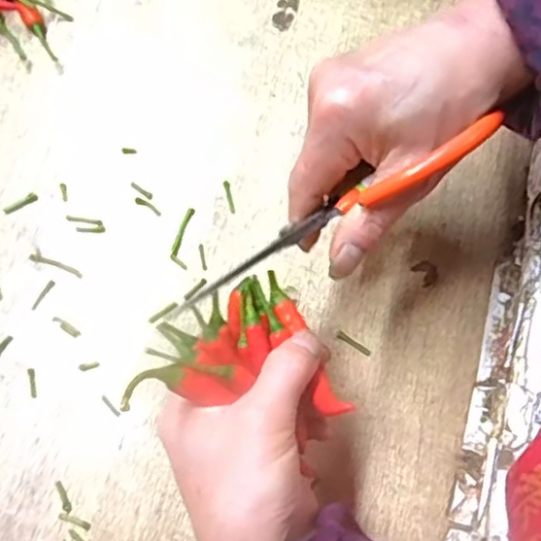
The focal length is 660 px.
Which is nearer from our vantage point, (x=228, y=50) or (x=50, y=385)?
(x=50, y=385)

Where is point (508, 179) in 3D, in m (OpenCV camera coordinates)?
(0.147, -0.055, 0.411)

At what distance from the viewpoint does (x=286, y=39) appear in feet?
1.483

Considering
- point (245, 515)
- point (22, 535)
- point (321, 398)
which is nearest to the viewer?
point (245, 515)

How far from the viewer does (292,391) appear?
28.0 centimetres

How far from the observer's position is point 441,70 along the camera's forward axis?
28.2 centimetres

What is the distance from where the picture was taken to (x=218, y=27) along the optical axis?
1.496ft

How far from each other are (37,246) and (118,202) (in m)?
0.053

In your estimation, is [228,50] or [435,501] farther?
[228,50]

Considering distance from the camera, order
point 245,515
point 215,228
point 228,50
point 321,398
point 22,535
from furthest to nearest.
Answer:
point 228,50 > point 215,228 > point 22,535 > point 321,398 > point 245,515

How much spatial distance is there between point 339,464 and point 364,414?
0.102ft

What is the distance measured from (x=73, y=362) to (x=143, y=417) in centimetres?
5.2

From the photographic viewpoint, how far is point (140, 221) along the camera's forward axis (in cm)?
40.6

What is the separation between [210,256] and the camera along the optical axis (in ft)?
1.303

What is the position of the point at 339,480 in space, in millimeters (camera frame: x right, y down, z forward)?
(38, 115, 352)

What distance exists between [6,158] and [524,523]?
0.355m

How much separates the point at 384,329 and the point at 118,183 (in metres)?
0.181

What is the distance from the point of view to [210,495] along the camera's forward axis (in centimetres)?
26.7

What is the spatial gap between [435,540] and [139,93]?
32.1 cm

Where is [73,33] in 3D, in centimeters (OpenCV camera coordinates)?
(-12.7, -15.1, 45.6)

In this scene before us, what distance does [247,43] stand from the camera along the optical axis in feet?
1.486

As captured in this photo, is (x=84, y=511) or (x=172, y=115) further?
(x=172, y=115)

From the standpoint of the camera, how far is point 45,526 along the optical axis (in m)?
0.343
